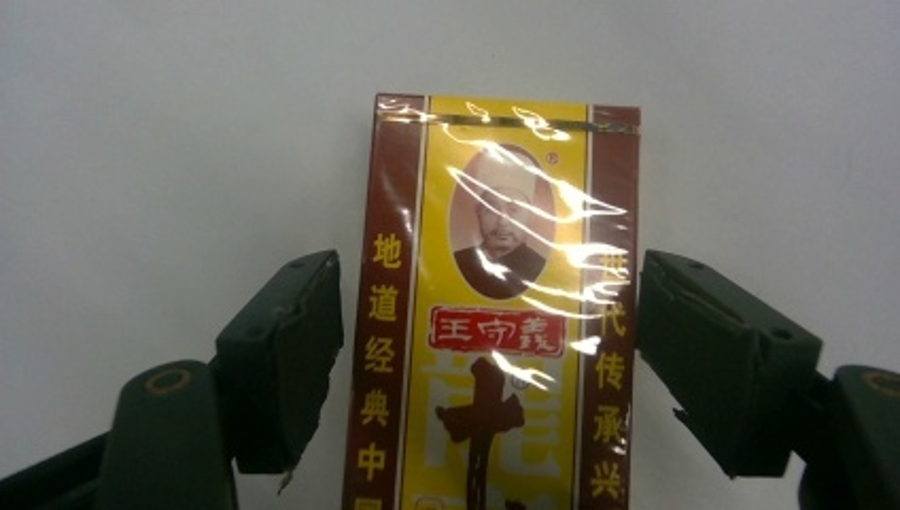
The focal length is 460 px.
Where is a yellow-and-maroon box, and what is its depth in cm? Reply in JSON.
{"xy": [495, 345], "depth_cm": 9.7}
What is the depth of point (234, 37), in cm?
13.0
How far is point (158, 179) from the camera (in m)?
0.13
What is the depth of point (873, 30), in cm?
12.5
